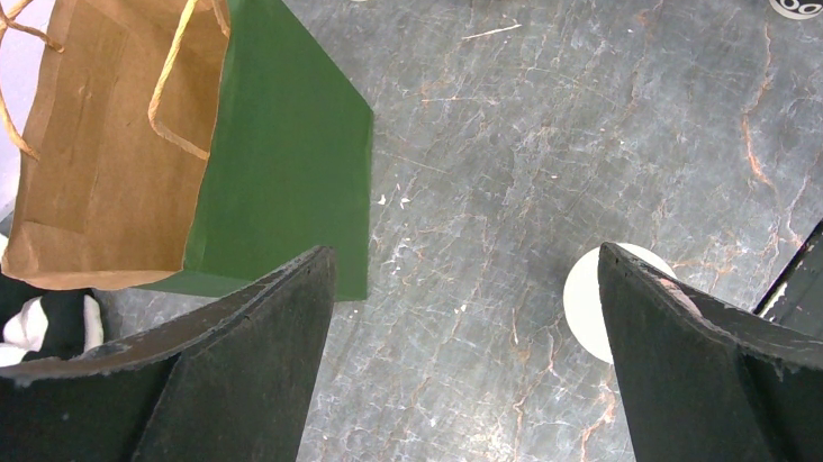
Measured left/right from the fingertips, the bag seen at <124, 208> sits 24.2 cm to the left.
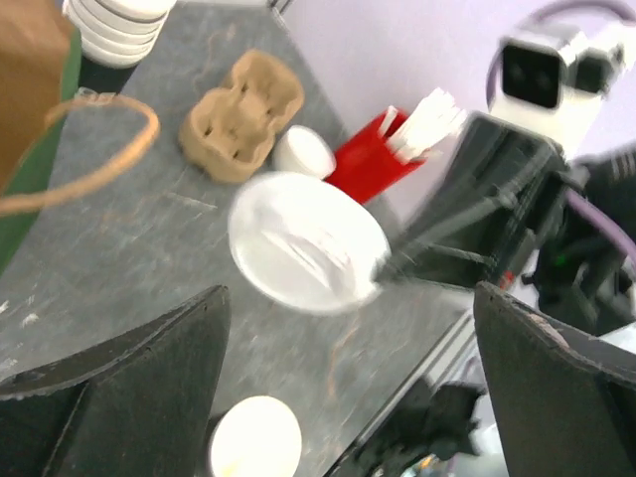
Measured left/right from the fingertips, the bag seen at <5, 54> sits 22.1 cm to the left.
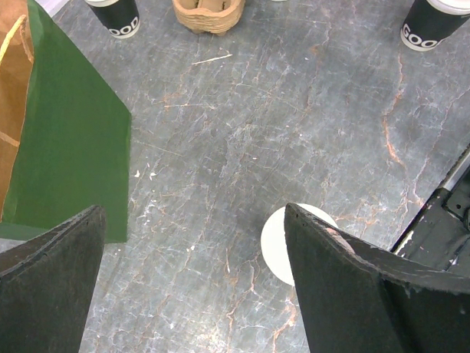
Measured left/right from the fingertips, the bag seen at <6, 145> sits 23.5 cm to the left.
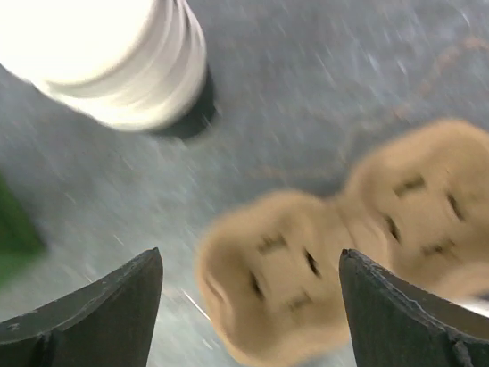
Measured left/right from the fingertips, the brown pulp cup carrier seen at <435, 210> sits 13.1 cm to the right.
